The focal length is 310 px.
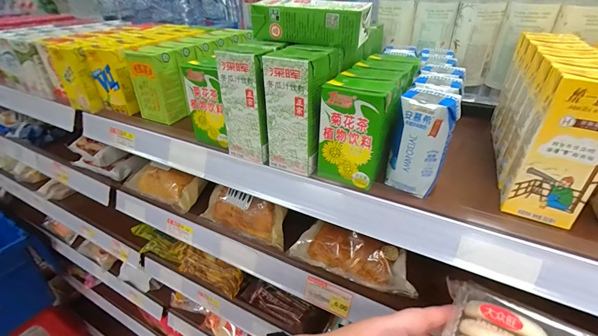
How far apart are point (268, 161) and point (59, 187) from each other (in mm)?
887

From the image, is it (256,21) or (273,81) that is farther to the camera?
(256,21)

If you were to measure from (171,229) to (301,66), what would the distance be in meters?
0.42

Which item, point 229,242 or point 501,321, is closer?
point 501,321

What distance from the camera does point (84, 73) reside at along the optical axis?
50.9 cm

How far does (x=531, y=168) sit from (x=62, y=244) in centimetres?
135.9

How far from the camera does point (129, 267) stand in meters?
0.92

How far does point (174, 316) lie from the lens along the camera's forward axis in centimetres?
88.2

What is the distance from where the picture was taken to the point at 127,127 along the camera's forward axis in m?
0.49

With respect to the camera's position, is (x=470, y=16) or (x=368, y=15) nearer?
(x=368, y=15)

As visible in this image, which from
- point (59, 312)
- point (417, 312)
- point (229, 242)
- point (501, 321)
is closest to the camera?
point (501, 321)

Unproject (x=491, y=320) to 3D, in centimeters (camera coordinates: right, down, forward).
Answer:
(17.5, 13.8, 27.9)

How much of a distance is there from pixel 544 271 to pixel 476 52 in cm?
34.1

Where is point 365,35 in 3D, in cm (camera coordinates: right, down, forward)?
(7.7, -15.4, 35.7)

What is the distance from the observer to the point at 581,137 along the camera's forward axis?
25.0 cm

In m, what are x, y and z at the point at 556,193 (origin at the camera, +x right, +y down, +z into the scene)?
(0.230, 0.023, 0.274)

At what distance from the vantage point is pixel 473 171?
0.55 m

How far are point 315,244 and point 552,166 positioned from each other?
0.936ft

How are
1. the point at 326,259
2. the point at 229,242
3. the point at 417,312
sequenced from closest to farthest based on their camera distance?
the point at 417,312 → the point at 326,259 → the point at 229,242

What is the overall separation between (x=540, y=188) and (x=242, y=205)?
1.236 ft

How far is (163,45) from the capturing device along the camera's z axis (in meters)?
0.51

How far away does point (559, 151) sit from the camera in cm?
26.2

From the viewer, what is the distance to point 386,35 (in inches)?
20.04
